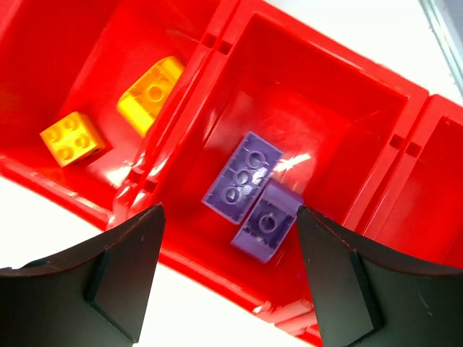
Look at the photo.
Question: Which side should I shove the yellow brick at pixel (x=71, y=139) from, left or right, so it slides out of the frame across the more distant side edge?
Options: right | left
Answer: left

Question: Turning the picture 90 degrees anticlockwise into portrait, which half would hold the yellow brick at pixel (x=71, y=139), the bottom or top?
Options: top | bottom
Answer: bottom

